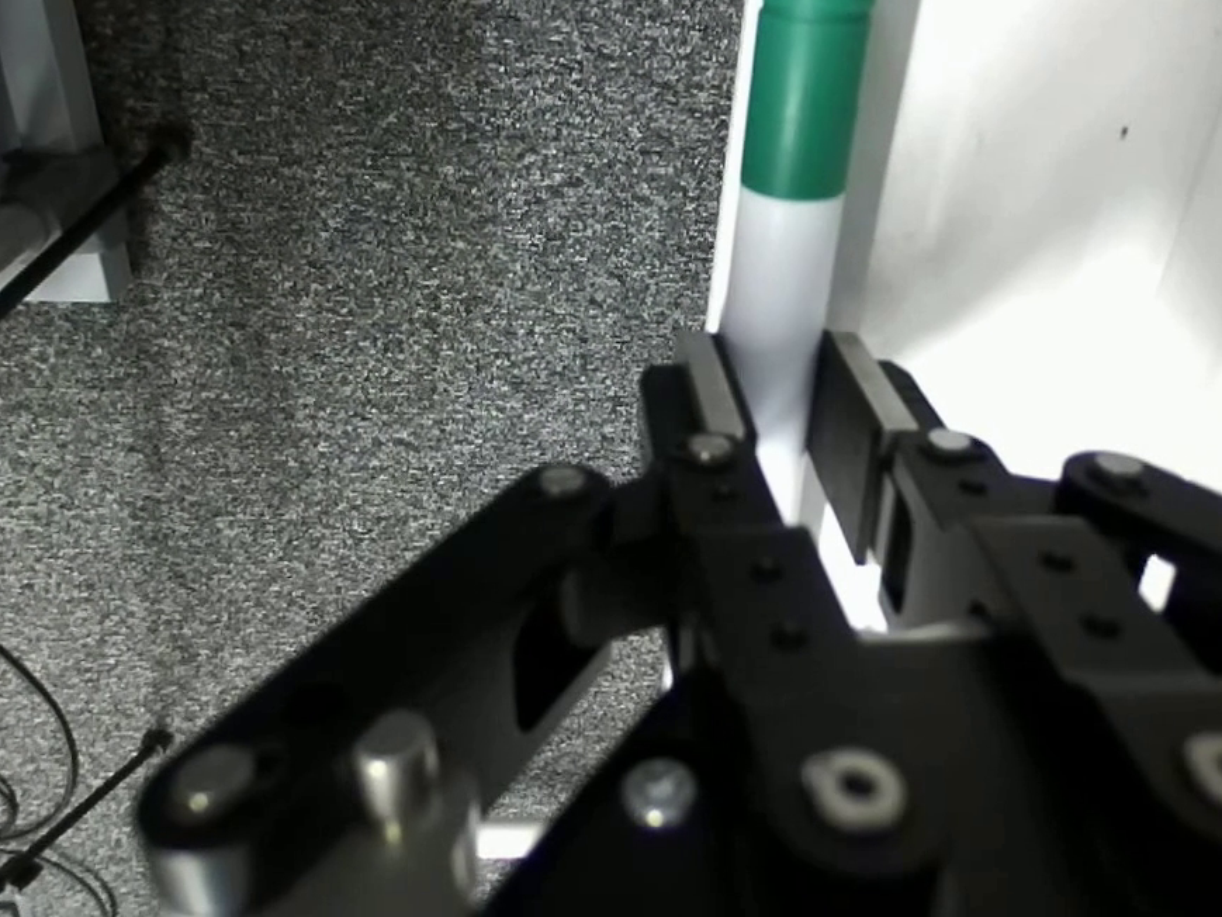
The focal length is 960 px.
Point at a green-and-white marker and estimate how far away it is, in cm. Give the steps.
Location: (771, 310)
Edge pixels: (739, 196), (840, 211)
Span in pixels = √((840 − 739)² + (211 − 196)²) = 102 px
True span ≈ 1.7 cm
Depth = focal length × true span / span in pixels = 960 × 1.7 / 102 = 16.0 cm
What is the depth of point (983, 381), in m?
0.177
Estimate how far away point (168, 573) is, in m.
0.971
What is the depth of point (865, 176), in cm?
15.8
